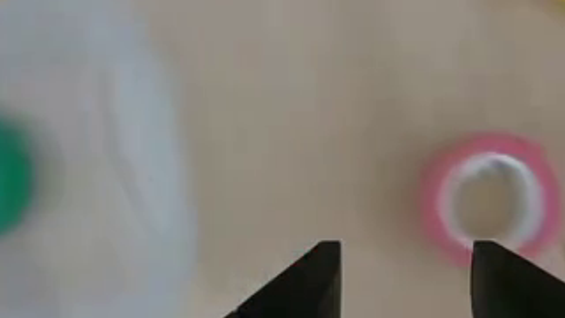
From this vantage point, how far off is the surface at <391, 163>? Answer in a sentence.
The estimated depth of the surface at <391, 163> from the camera is 26.8 cm.
From the camera, how far is the surface at <288, 205>? Answer in a sentence.
Looking through the camera, the surface at <288, 205> is about 27.4 cm away.
Does the surface at <90, 36> lie beyond 10 cm of the camera? Answer yes or no.
Yes.
How long would a straight line from the surface at <297, 193> to the surface at <375, 223> be? Answer in a sentence.
Measured point to point, the surface at <297, 193> and the surface at <375, 223> are 4.0 cm apart.
Find the depth of the surface at <375, 223>. Answer in a sentence.
Measured from the camera, the surface at <375, 223> is 26.9 cm away.
distance camera the surface at <297, 193>
Answer in a sentence.
From the look of it, the surface at <297, 193> is 27.3 cm from the camera.
The surface at <320, 193> — depth? Answer in a sentence.
In camera coordinates, the surface at <320, 193> has a depth of 27.2 cm.
how far away is the surface at <117, 232> from the camera in this shot
Answer in a sentence.
The surface at <117, 232> sits 28.3 cm from the camera.
